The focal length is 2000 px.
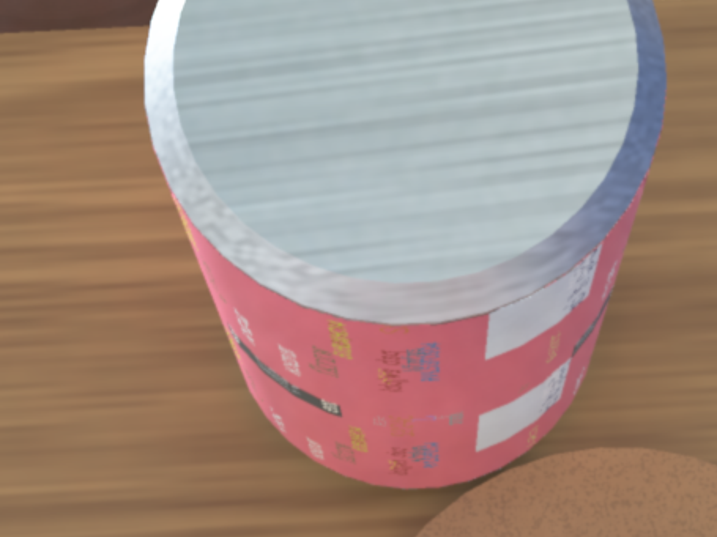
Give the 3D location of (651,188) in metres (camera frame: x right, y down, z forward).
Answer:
(0.055, -0.015, 0.371)

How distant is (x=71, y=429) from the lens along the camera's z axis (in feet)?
1.189

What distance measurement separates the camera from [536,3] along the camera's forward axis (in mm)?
250

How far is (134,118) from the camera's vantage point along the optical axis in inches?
14.91

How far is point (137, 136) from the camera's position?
37.8 cm

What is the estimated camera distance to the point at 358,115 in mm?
247

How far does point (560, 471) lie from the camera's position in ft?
1.157

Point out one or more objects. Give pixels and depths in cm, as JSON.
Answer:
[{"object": "can", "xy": [407, 158], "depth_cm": 24.5}]

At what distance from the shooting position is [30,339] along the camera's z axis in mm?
367

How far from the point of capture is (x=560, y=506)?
1.151 ft
